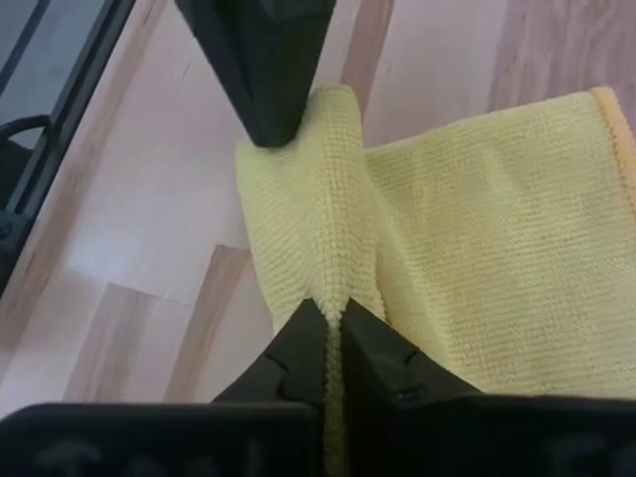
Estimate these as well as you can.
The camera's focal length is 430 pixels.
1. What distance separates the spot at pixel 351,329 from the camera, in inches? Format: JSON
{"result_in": 3.4}
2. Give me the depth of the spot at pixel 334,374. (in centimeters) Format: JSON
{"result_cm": 8.8}
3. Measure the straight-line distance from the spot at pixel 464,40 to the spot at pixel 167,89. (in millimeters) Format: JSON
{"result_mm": 131}
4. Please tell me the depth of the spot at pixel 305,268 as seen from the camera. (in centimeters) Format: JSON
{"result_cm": 11.2}
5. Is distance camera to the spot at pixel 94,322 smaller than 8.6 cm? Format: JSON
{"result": false}
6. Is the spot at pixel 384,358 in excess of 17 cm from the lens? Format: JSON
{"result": false}
